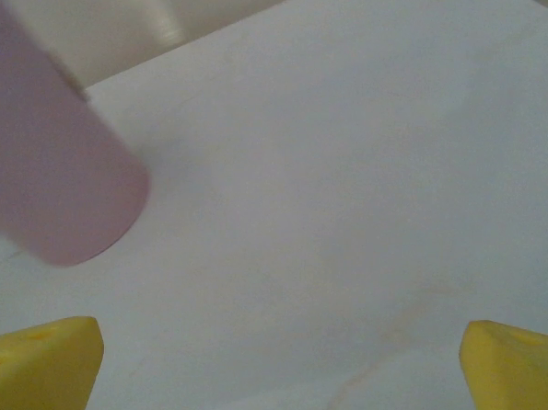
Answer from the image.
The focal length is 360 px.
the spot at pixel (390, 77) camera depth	276 mm.
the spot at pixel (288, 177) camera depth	244 mm.
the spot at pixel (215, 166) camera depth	273 mm.
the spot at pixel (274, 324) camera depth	186 mm.
